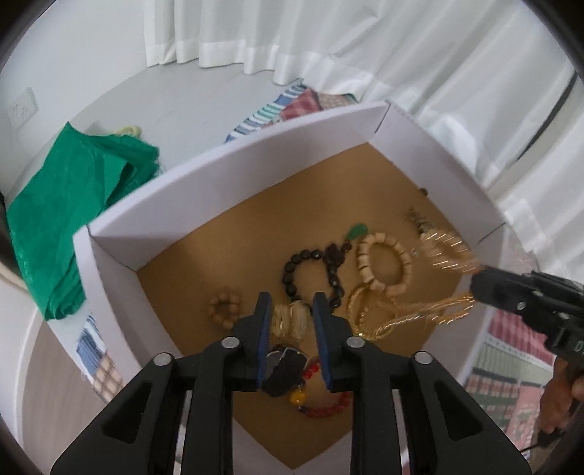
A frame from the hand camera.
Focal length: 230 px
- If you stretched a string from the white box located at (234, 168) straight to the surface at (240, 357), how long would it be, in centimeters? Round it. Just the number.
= 18
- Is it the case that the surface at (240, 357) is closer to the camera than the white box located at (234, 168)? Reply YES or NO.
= YES
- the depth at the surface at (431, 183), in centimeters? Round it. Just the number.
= 33
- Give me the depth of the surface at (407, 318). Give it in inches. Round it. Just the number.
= 9
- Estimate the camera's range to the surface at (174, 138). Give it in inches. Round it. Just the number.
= 13
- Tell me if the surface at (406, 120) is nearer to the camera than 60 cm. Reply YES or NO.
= YES
